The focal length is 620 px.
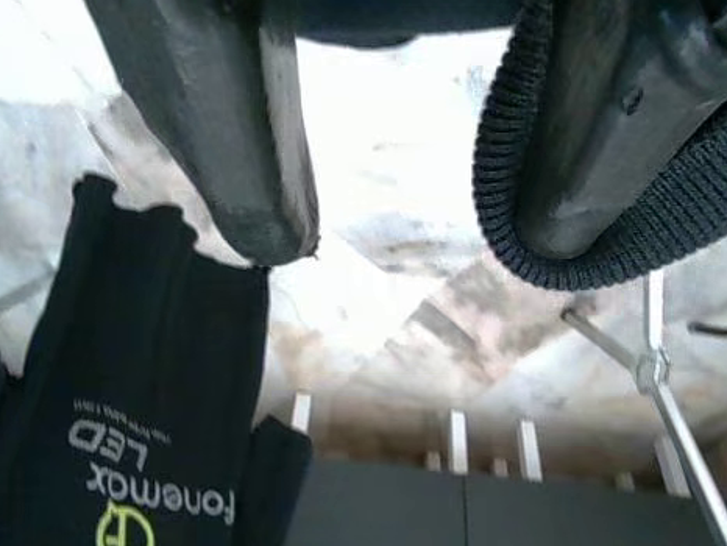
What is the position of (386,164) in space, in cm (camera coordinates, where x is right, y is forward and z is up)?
(3.8, 103.3, 17.7)

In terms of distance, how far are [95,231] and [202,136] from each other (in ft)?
2.737

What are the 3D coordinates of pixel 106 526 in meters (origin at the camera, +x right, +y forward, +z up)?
(-0.276, 0.669, -0.273)

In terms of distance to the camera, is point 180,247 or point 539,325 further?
point 539,325

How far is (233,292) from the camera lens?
989 millimetres

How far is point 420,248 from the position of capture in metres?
1.178

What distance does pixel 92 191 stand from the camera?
0.861 metres

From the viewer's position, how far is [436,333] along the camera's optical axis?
4.494ft

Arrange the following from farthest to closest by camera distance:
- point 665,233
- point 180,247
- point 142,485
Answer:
point 180,247 > point 142,485 > point 665,233

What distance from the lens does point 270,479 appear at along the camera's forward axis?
0.860m

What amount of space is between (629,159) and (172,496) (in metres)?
0.776

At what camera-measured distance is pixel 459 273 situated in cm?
122.0

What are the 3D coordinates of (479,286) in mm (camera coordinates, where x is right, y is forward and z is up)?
(235, 1244, -28)

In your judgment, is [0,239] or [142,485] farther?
[0,239]

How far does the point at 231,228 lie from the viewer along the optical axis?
84 millimetres

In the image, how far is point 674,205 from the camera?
92mm

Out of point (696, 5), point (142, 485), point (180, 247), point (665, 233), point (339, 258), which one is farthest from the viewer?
point (339, 258)

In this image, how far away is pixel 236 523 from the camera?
2.614ft

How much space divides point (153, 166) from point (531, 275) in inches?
41.48

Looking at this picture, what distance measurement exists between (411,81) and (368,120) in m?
0.093

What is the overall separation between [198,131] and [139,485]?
2.442 ft

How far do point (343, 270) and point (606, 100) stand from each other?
3.854ft

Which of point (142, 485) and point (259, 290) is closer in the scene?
point (142, 485)
